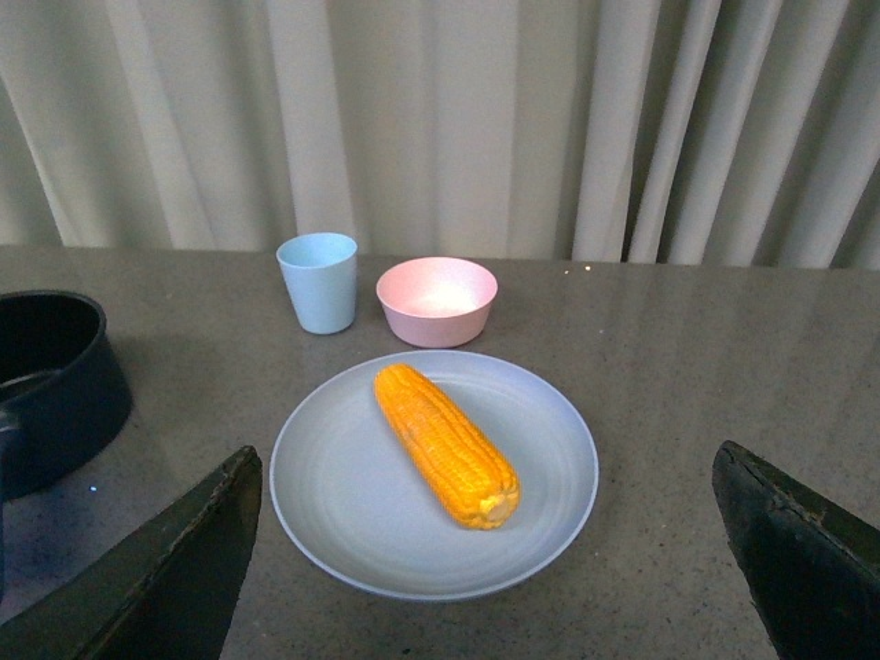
How far is it, along the gripper's heading, from the fingertips to the corn in centimeters?

19.9 cm.

Sideways distance, fingertips to the corn in centimeters?

Left by 0.4 cm.

